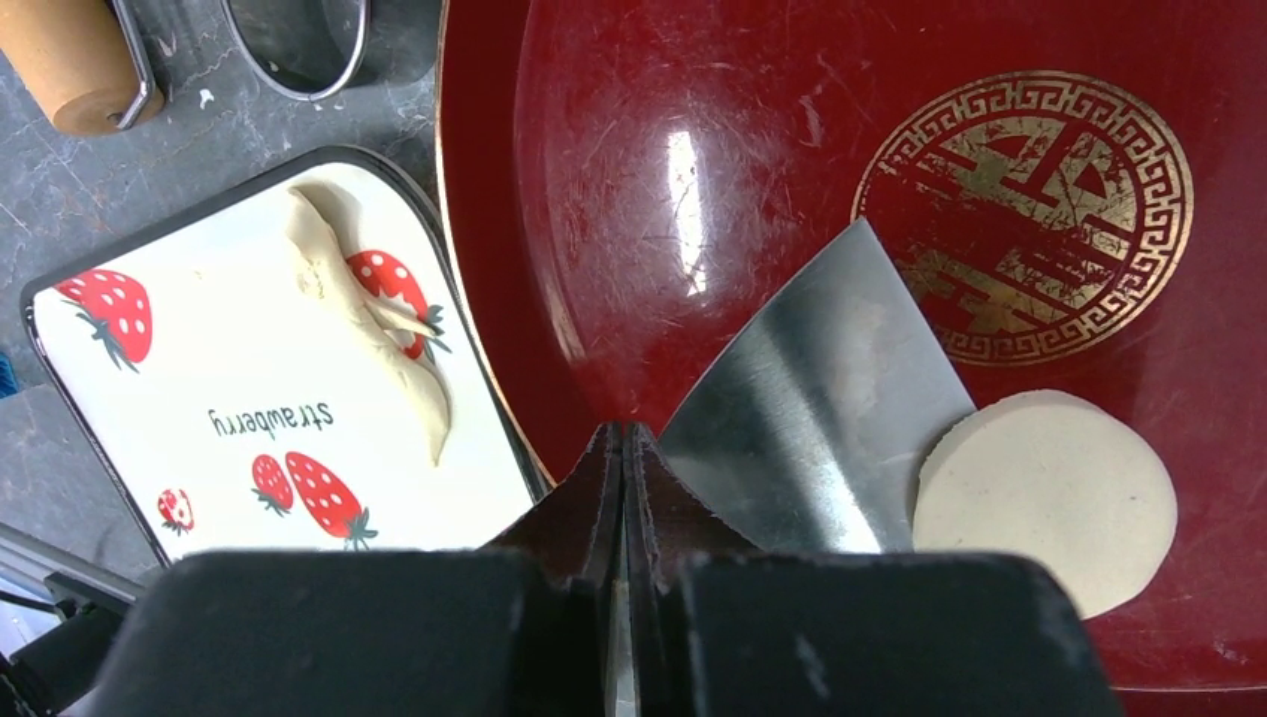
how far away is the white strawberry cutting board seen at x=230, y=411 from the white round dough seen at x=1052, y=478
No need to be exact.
Around 37 cm.
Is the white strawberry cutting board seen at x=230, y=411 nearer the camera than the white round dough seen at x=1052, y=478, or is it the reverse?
The white round dough.
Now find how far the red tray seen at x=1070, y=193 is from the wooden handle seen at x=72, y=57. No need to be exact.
Around 33 cm.
